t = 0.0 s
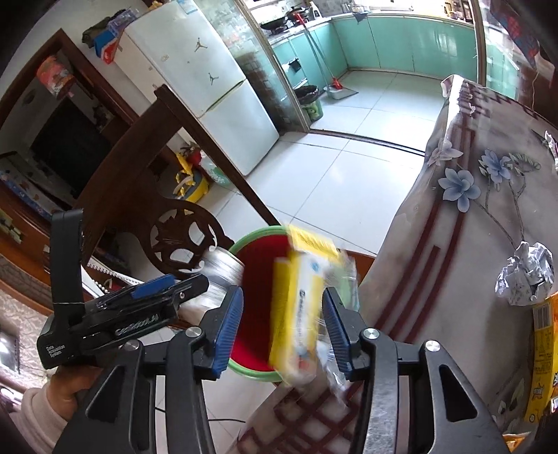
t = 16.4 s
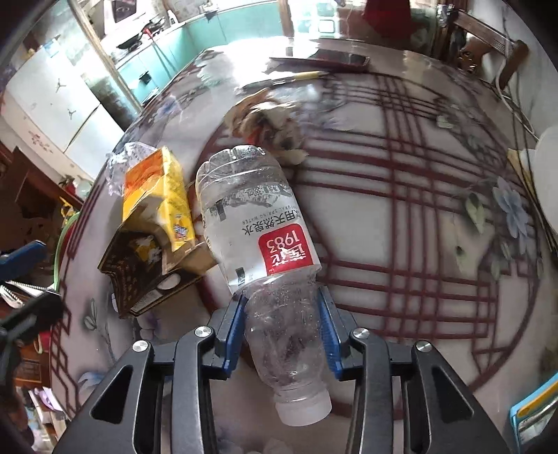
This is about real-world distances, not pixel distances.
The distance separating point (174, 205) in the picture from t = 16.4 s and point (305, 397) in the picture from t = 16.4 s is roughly 0.16m.
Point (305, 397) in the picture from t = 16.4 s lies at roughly 0.09m from the camera.
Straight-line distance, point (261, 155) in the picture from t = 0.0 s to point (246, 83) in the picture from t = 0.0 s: 0.60m.
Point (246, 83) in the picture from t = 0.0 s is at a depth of 1.24m.
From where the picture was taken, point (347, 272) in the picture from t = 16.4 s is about 0.15m away.
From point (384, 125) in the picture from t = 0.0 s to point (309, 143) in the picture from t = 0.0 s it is 0.60m.
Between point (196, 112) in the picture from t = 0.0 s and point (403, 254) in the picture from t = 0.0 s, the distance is 1.39m.
